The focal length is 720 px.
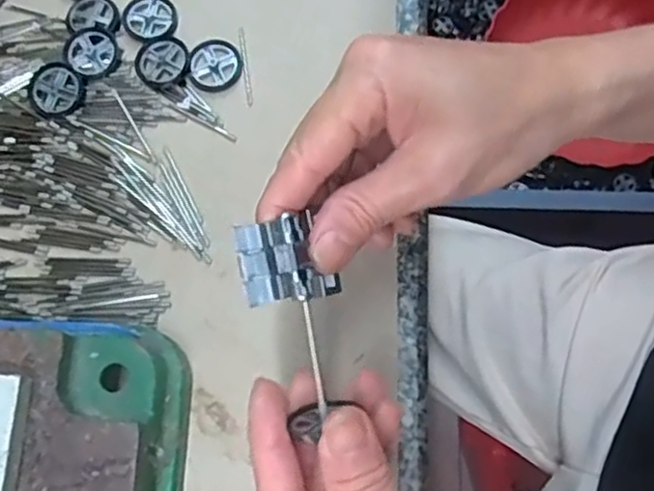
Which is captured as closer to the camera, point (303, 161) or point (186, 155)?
point (303, 161)

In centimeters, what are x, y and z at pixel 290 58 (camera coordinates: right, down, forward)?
(-1.8, -9.4, 35.9)

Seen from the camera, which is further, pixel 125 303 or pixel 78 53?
pixel 78 53

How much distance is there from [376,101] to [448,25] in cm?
65.0

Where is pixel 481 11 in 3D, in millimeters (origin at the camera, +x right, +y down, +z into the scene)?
(182, -277, 851)

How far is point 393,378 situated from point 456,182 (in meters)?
0.105

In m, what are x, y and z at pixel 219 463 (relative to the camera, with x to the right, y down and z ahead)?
(-0.046, 0.093, 0.303)

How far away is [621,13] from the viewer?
0.836 meters

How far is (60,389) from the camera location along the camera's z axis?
27.8 cm

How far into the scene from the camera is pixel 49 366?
0.912 feet

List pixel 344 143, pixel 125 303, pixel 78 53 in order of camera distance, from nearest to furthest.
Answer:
pixel 344 143 < pixel 125 303 < pixel 78 53

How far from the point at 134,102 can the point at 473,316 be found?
300 mm

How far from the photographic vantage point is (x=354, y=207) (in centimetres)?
25.1

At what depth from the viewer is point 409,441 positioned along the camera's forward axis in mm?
302

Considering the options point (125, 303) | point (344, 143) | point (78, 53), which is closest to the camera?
point (344, 143)

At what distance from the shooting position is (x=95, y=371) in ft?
0.949

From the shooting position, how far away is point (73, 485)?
0.864ft

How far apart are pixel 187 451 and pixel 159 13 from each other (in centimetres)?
22.1

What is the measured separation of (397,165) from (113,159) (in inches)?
6.35

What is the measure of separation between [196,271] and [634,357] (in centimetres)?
29.8

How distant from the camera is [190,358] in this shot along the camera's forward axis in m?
0.317

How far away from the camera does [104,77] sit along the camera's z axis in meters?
0.360

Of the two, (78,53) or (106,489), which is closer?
(106,489)
